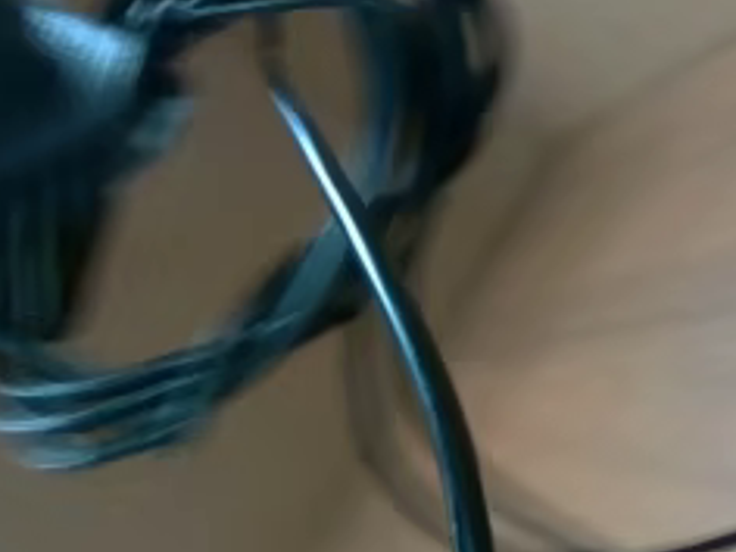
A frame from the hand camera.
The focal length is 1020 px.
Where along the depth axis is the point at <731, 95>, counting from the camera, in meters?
About 0.68 meters.
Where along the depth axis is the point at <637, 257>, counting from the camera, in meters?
About 0.66 meters.
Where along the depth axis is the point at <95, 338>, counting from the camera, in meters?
About 0.96 meters.
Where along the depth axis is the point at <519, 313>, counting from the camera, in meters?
About 0.81 meters.
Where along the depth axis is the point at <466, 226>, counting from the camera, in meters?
About 1.03 meters.
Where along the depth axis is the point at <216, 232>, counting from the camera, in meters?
About 0.99 meters.
